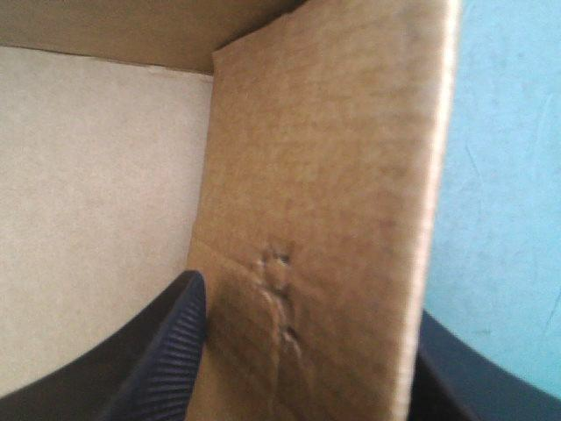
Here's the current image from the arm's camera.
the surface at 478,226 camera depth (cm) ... 16.8
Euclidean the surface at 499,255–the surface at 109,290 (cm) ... 14.6
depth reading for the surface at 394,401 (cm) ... 6.7
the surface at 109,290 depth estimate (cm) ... 15.7
